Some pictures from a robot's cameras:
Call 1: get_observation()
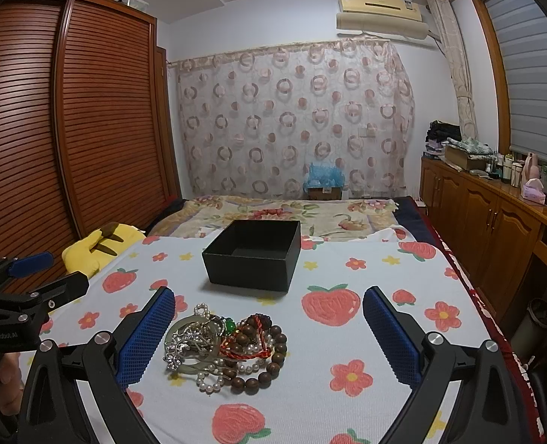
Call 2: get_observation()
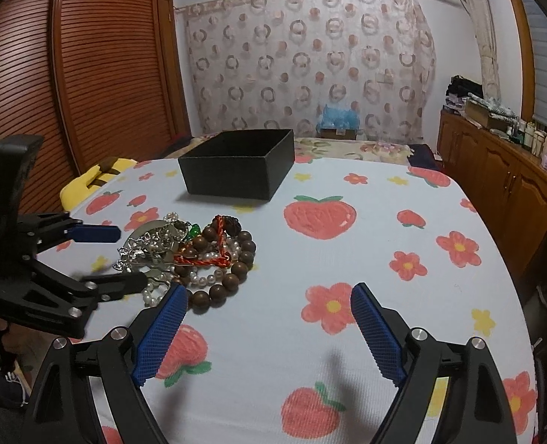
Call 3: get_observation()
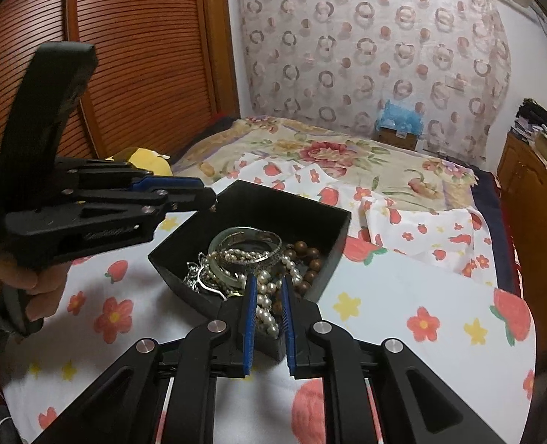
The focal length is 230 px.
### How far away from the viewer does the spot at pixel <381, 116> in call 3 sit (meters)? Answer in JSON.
{"estimate_m": 1.60}

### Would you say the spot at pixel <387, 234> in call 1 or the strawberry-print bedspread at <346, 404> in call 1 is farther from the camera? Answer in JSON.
{"estimate": "spot at pixel <387, 234> in call 1"}

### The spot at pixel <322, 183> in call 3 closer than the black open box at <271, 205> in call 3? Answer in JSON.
{"estimate": false}

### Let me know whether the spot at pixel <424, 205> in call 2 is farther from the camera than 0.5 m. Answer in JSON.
{"estimate": false}

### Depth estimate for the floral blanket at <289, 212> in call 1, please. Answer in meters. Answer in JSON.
{"estimate_m": 1.37}

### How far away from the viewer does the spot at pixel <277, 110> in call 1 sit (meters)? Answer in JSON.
{"estimate_m": 1.99}

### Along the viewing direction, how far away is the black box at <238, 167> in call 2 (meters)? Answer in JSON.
{"estimate_m": 0.27}

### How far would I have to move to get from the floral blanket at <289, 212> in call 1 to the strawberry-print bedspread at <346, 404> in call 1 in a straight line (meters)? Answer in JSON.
{"estimate_m": 1.23}

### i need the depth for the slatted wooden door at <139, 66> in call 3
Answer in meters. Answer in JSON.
{"estimate_m": 0.68}

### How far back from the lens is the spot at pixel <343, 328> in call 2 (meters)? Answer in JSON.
{"estimate_m": 0.14}

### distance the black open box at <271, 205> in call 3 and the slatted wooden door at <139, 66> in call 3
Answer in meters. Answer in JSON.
{"estimate_m": 0.96}

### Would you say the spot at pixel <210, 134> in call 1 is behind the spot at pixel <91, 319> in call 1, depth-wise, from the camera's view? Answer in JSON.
{"estimate": true}

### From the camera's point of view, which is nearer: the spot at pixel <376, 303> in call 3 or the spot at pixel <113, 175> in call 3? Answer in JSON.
{"estimate": "spot at pixel <113, 175> in call 3"}

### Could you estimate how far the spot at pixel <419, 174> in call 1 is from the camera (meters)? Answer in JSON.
{"estimate_m": 1.94}

